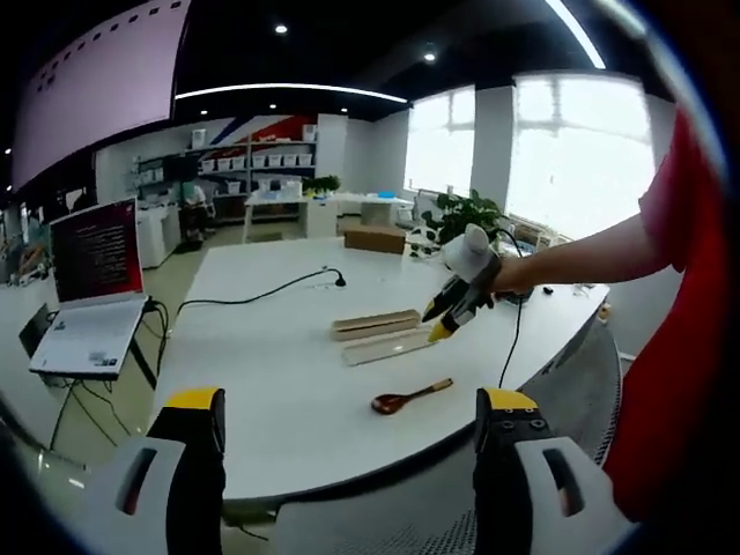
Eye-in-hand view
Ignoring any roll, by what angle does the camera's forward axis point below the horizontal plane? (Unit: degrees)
24°

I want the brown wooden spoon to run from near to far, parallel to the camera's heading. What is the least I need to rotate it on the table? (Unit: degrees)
69°

